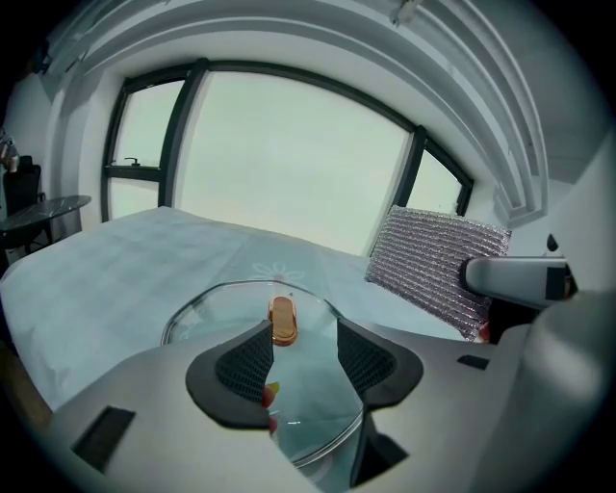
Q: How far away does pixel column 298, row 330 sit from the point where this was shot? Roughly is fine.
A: ~0.24 m.
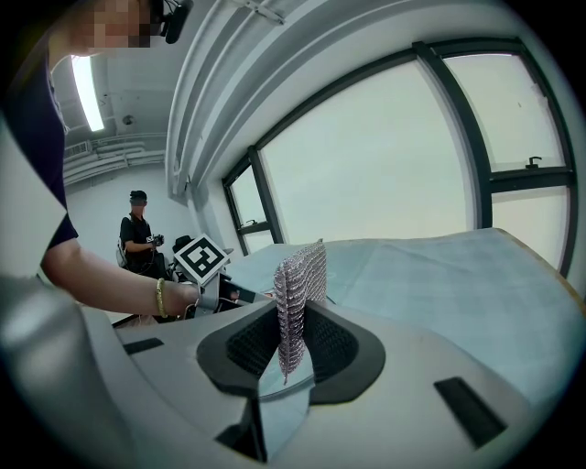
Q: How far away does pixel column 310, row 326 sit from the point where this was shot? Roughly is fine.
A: ~0.09 m.
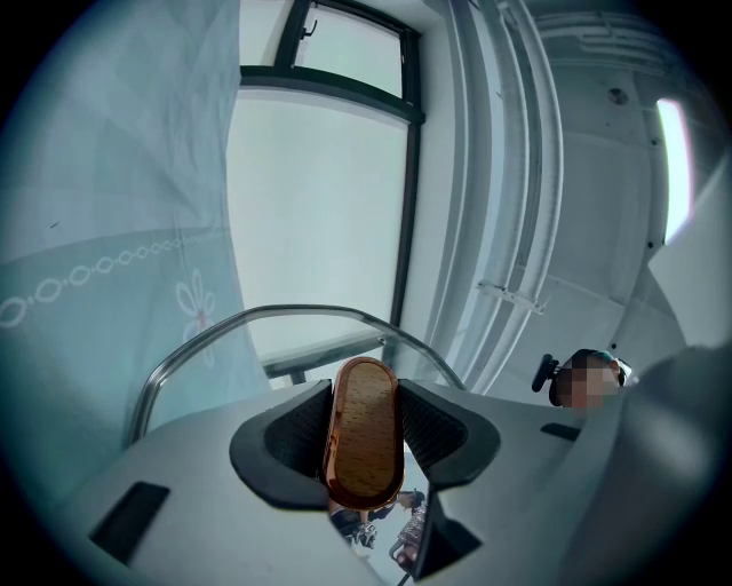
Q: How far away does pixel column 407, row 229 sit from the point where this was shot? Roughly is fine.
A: ~1.18 m.
